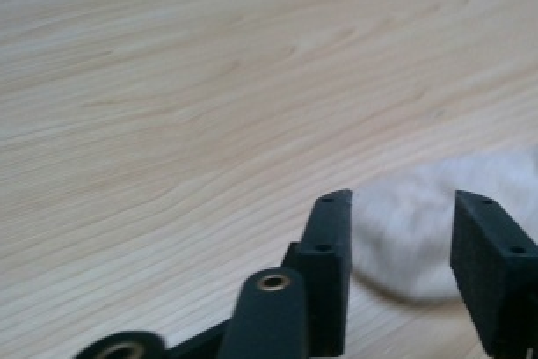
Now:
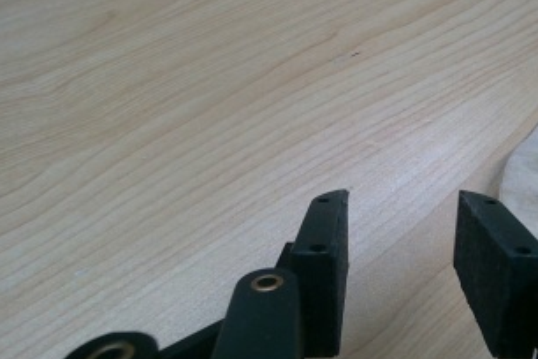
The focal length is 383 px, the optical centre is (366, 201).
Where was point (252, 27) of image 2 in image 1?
[351, 82]
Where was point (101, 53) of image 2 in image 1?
[226, 94]
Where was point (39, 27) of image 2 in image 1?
[181, 70]
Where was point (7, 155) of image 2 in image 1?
[149, 171]
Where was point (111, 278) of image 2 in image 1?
[223, 283]
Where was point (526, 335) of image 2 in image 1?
on the gripper
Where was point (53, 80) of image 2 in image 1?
[188, 113]
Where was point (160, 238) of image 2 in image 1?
[265, 254]
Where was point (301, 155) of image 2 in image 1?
[389, 197]
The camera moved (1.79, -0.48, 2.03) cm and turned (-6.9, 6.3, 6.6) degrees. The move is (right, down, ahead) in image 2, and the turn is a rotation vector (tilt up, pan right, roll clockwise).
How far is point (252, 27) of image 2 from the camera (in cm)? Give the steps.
In image 1: (351, 82)
Lens distortion: small
Corrected for the turn = (351, 82) rotated by (6.9, -6.3, -6.6) degrees = (290, 33)
Parallax in x = 290 − 252 = 38 px
Pixels from centre = 290 − 366 = -76 px
Depth = (focal length × move right − pixels from centre × move ahead) / parallax = (383 × 1.79 − (-76) × 2.03) / 38 = (685.57 − (-154.28)) / 38 = 839.85 / 38 = 22.1 cm
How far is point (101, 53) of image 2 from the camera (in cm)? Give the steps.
In image 1: (226, 94)
Lens distortion: small
Corrected for the turn = (226, 94) rotated by (6.9, -6.3, -6.6) degrees = (154, 57)
Parallax in x = 154 − 101 = 53 px
Pixels from centre = 154 − 366 = -212 px
Depth = (focal length × move right − pixels from centre × move ahead) / parallax = (383 × 1.79 − (-212) × 2.03) / 53 = (685.57 − (-430.36)) / 53 = 1115.93 / 53 = 21.1 cm
